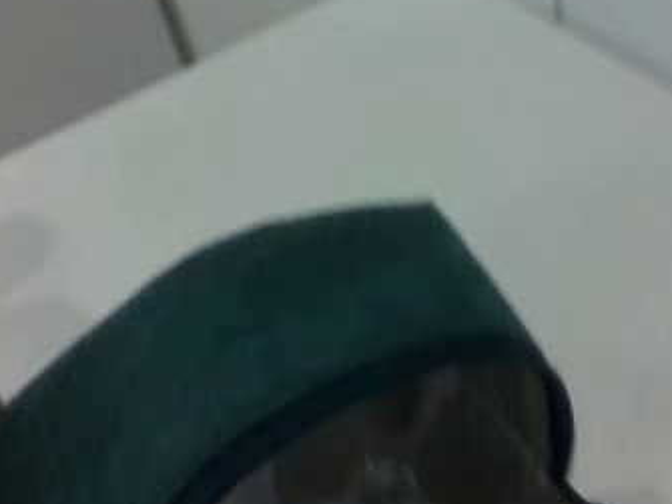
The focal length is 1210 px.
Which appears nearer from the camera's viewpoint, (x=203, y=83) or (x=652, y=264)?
(x=652, y=264)

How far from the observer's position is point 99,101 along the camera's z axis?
1.471 metres

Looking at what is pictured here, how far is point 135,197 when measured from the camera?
2.103 ft

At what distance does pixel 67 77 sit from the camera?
1438 mm

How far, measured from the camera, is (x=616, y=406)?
1.483ft

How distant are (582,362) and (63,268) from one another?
0.892 feet

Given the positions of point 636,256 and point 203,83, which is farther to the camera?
point 203,83

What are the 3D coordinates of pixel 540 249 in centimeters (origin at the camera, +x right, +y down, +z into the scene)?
(8.9, -0.1, 52.4)

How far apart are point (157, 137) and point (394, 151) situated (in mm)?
151

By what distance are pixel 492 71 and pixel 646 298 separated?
19.2 centimetres

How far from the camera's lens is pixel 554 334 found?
0.486 m

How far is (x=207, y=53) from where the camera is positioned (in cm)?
136.9

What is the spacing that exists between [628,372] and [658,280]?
51mm

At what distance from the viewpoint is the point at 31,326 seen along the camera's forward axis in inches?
22.91

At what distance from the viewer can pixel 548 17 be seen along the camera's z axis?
66.0 cm

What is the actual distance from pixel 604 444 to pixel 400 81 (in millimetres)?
273

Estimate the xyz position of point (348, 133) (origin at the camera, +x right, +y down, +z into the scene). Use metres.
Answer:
(0.006, -0.062, 0.629)

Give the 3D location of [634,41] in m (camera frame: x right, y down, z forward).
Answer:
(0.149, -0.105, 0.596)

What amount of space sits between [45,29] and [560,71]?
90.9cm

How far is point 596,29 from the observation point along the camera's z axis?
0.620 meters
